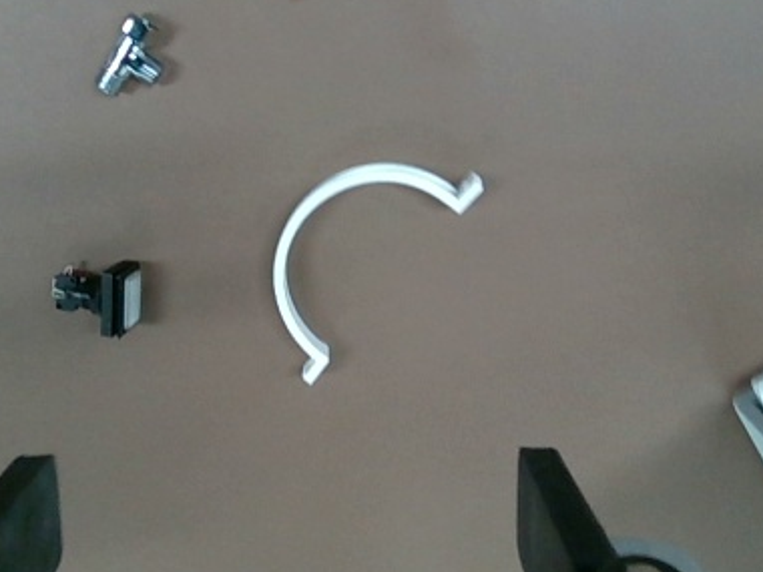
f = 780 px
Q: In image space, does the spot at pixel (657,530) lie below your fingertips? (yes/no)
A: Yes.
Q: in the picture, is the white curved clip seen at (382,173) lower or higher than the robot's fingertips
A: The white curved clip seen at (382,173) is higher in the picture.
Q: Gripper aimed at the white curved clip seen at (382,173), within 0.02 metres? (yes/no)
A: No.
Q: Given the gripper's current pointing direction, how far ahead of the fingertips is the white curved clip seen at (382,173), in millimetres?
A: 403 millimetres or so.
